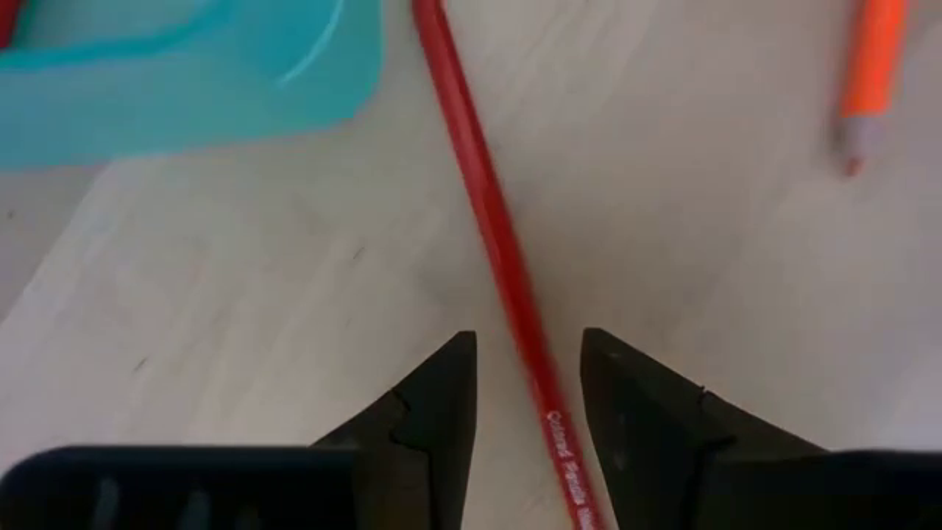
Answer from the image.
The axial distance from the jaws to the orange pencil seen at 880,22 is 0.023 meters.
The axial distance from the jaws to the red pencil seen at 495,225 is 0.017 meters.
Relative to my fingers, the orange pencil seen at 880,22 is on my right.
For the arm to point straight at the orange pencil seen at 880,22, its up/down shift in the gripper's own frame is 0.071 meters up.
